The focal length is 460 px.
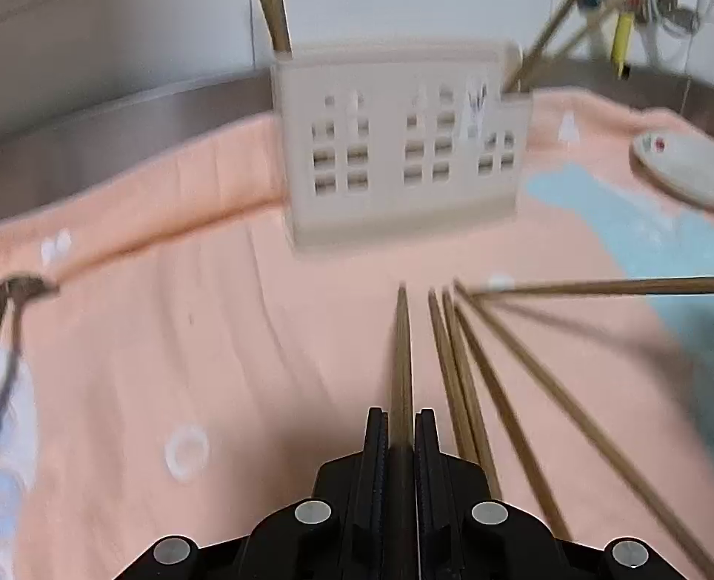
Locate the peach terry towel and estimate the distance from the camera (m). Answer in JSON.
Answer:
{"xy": [220, 363], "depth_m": 0.247}

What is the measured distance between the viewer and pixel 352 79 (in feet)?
0.841

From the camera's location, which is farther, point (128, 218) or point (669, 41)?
point (669, 41)

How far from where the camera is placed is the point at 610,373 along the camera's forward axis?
0.758ft

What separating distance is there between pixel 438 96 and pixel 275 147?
148 millimetres

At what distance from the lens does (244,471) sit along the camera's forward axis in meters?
0.194

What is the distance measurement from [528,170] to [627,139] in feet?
0.598

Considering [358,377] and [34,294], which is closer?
[358,377]

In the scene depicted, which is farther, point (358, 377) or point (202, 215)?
point (202, 215)

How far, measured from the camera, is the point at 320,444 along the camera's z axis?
0.675ft

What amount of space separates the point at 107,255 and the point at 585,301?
1.170 feet

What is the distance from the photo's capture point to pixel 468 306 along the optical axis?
281mm

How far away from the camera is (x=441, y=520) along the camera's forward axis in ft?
0.231

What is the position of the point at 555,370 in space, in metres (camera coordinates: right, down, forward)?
(0.111, 0.045, 0.236)

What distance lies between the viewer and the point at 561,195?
405mm

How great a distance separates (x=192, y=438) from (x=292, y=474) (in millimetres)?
56

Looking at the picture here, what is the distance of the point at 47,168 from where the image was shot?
0.309 meters

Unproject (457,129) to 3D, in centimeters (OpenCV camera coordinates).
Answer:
(6.8, -11.2, 29.7)
